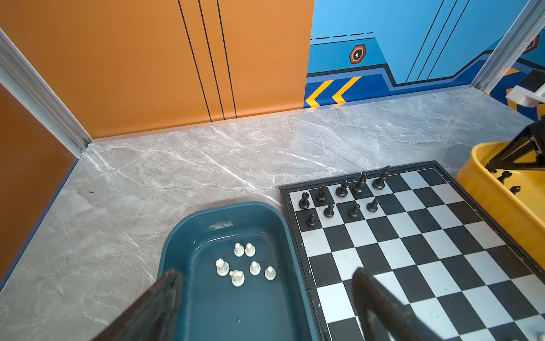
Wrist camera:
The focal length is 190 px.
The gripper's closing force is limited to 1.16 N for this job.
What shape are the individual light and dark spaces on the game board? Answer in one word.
Square
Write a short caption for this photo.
Chess pieces are being sorted between containers and a checkered board on a marbled surface.
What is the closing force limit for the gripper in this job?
The gripper's closing force is limited to 1.16 N.
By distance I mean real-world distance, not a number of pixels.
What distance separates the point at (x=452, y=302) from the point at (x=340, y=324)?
~14.4 cm
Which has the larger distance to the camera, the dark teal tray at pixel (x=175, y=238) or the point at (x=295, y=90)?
the point at (x=295, y=90)
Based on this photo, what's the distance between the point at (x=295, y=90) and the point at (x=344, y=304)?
~47.4 cm
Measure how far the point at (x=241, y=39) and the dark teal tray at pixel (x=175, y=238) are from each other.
~40.6 cm
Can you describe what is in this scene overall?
A grey marbled surface holds a black-and-white chessboard with some dark chess pieces on it, next to a teal tray containing a few white pieces. A yellow container with dark pieces is at the right, with part of a robot arm or gripper reaching over it. Behind the surface are orange and blue panels with printed graphics.
